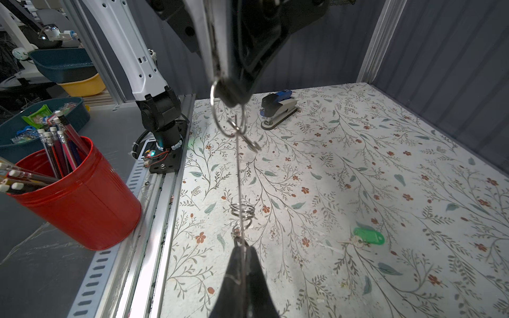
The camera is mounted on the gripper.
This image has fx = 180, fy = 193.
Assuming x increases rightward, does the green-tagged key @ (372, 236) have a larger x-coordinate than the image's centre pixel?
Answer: yes
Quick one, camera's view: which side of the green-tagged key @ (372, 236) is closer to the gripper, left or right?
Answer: left
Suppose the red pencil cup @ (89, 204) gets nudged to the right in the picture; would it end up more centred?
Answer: yes
